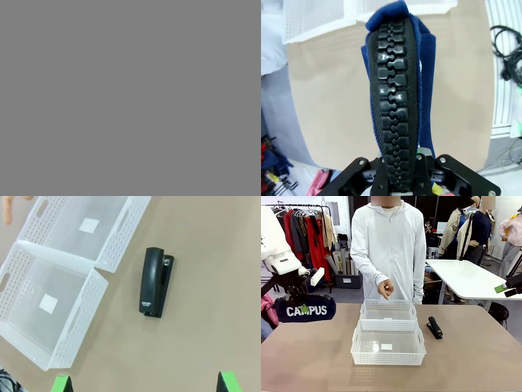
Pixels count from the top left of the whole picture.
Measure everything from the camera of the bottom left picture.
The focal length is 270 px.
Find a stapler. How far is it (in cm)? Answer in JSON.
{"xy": [154, 281], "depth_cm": 44.7}
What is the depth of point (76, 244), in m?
0.621
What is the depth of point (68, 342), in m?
0.490
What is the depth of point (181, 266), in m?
0.486
